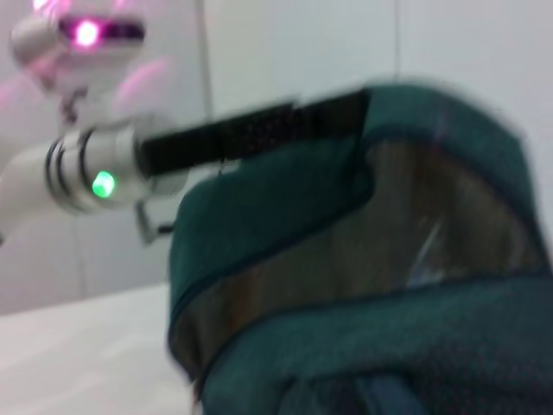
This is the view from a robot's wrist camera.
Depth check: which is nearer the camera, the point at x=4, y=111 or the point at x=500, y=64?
the point at x=500, y=64

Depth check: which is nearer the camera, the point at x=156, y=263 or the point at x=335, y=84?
the point at x=335, y=84

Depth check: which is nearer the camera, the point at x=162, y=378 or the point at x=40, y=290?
the point at x=162, y=378

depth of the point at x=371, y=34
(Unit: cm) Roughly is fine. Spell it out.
sixty-four centimetres

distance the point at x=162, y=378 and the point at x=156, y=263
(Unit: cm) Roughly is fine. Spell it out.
ninety-two centimetres

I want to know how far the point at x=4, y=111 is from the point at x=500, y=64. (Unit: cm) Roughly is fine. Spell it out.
one hundred eight centimetres

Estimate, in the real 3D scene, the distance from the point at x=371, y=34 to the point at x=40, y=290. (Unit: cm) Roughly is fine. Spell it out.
one hundred thirteen centimetres

